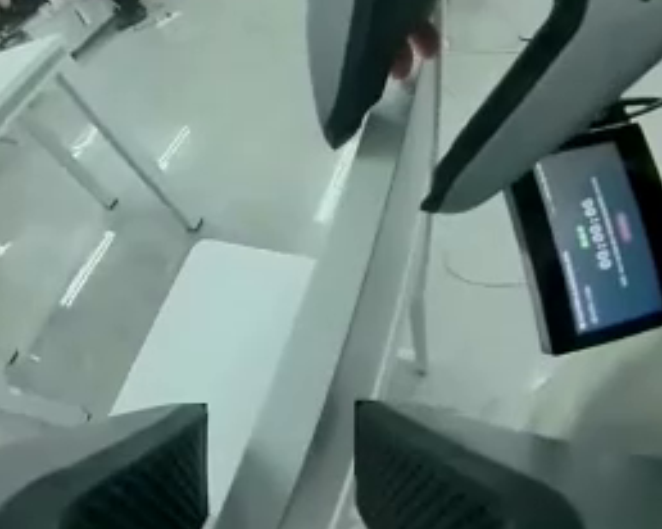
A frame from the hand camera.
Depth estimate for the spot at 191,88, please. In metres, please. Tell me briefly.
Seen from the camera, the spot at 191,88 lies at a depth of 1.81 metres.
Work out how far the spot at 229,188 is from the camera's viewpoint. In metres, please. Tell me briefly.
In this image, the depth of the spot at 229,188 is roughly 1.39 metres.
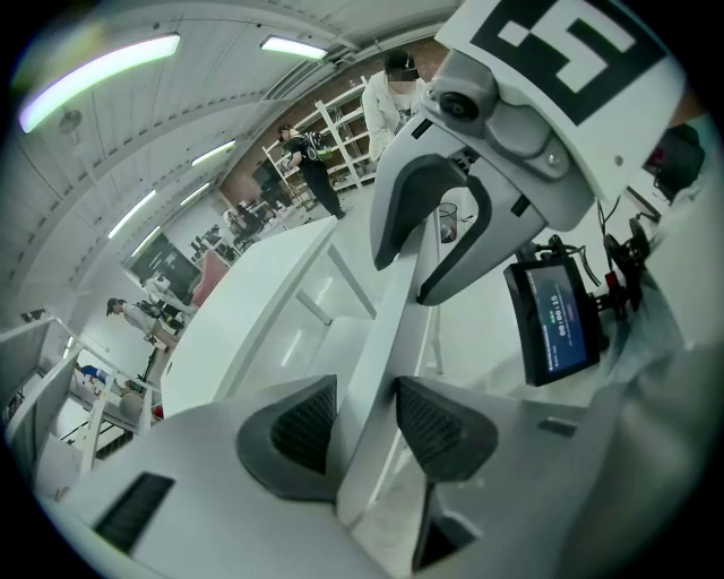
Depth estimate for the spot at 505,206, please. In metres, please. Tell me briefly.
Seen from the camera, the spot at 505,206 lies at a depth of 0.07 metres.
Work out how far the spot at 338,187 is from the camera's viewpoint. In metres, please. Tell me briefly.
In this image, the depth of the spot at 338,187 is roughly 3.67 metres.
